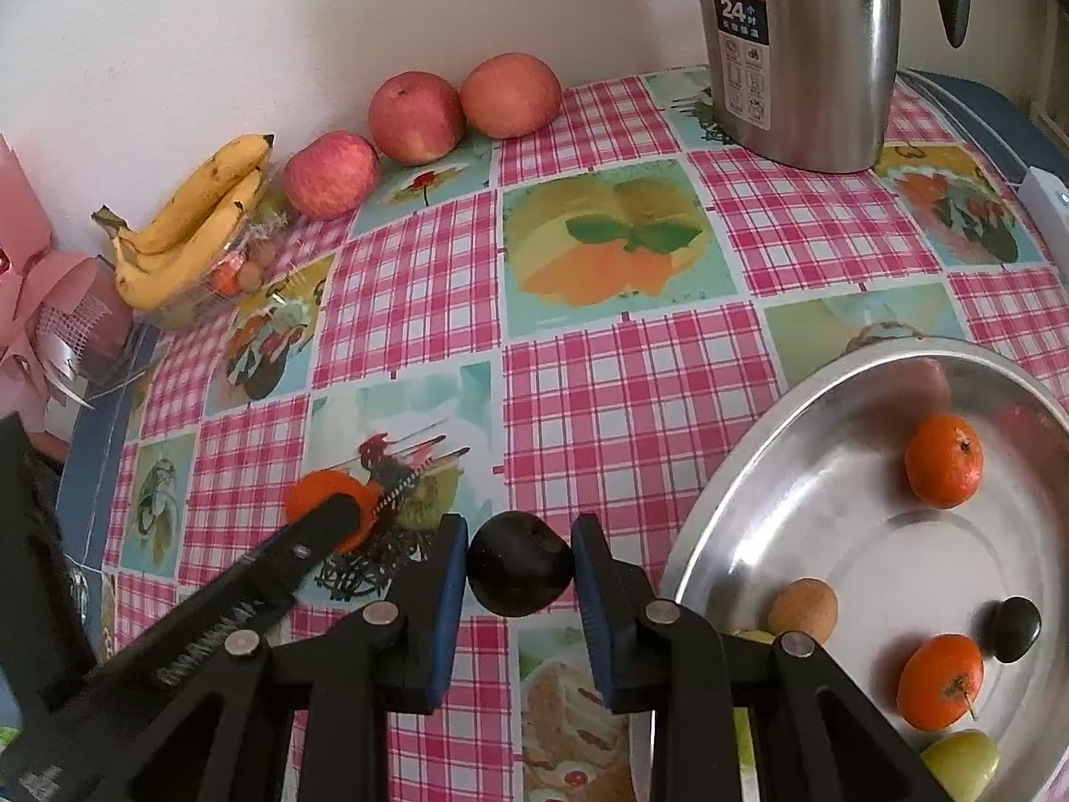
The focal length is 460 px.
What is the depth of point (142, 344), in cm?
41.2
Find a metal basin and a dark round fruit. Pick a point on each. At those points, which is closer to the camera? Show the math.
Metal basin: at (811, 498), depth ≈ 14.3 cm
Dark round fruit: at (517, 562), depth ≈ 10.8 cm
Depths: 10.8 < 14.3
Answer: dark round fruit
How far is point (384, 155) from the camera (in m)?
0.344
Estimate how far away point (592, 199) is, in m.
0.239
